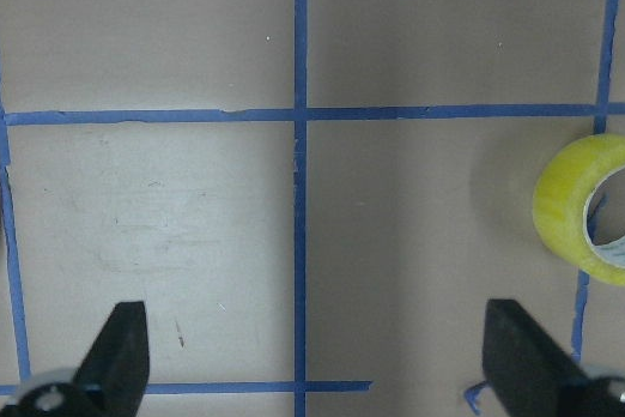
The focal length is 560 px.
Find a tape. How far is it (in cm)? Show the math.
Position in the image: (569, 181)
Endpoints: (590, 137), (590, 275)
Apparent size = 275 - 137 = 138 px
Real size ≈ 10.7 cm
Depth = focal length × real size / apparent size = 560 × 10.7 / 138 = 43.4 cm
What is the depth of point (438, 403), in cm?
49.5
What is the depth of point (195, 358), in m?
0.484
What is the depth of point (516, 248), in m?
0.469
